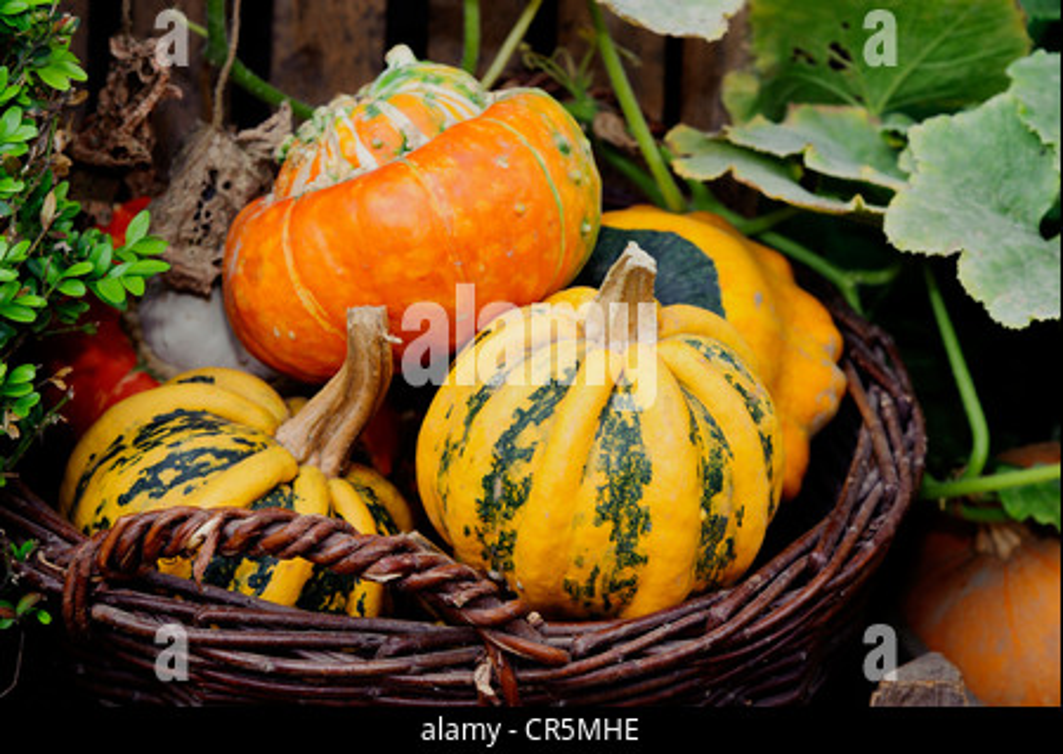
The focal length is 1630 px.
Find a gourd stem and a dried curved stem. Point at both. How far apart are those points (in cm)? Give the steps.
Gourd stem: pixel (960, 379), depth ≈ 94.2 cm
Dried curved stem: pixel (343, 398), depth ≈ 78.8 cm
Offset in the image plane ≈ 33.8 cm
Depth offset = 94.2 − 78.8 = 15.4 cm
Straight-line distance = √(offset in the image plane² + depth offset²) = √(33.8² + 15.4²) = 37.1 cm
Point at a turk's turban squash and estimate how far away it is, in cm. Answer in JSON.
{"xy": [409, 213], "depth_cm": 77.4}
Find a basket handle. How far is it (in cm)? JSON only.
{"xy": [310, 544], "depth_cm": 66.1}
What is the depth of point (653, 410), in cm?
72.4
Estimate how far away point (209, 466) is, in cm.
74.9
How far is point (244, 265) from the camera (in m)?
0.817
